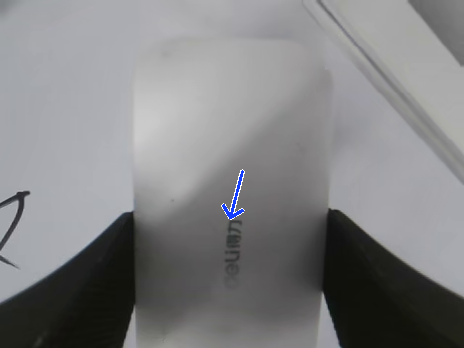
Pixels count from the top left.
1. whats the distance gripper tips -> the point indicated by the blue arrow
about 2.0 cm
